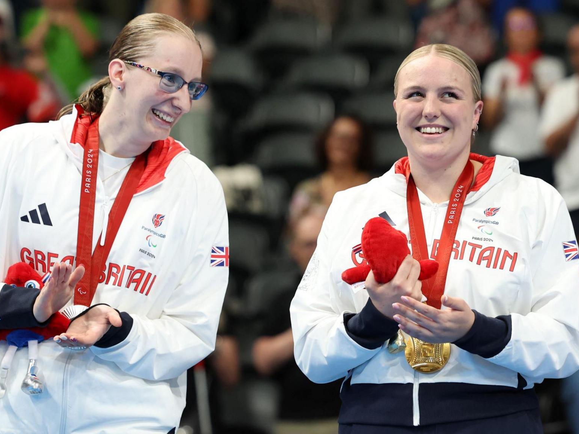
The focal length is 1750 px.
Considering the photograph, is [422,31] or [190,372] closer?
[190,372]

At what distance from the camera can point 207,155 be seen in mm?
15059

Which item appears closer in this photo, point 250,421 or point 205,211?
point 205,211

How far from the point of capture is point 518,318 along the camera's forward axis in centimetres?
555

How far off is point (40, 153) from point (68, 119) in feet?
0.91

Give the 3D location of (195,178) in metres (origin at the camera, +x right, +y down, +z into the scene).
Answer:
(-0.35, -0.14, 6.46)

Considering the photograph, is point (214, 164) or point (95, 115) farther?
point (214, 164)

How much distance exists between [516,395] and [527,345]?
298 millimetres

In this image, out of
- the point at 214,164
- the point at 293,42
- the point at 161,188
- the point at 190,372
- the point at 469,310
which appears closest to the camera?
the point at 469,310

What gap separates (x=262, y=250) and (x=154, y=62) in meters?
7.80

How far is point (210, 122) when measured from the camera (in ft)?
51.1

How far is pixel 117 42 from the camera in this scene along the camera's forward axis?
21.5ft

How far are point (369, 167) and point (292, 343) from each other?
11.8ft

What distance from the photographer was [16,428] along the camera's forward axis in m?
5.69

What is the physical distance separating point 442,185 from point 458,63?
1.45 feet

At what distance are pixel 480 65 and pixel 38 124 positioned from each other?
9.63 metres

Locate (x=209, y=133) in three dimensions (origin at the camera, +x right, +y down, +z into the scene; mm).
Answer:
(-703, -729, 15317)

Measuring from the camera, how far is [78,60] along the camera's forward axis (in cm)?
1612

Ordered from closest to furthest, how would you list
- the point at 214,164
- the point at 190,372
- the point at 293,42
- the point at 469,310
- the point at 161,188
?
the point at 469,310
the point at 161,188
the point at 190,372
the point at 214,164
the point at 293,42

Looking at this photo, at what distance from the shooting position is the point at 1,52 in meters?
14.6

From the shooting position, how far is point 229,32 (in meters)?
19.0

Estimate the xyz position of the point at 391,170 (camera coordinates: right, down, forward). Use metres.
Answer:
(0.38, -0.17, 6.50)

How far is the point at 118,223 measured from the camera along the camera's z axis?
239 inches
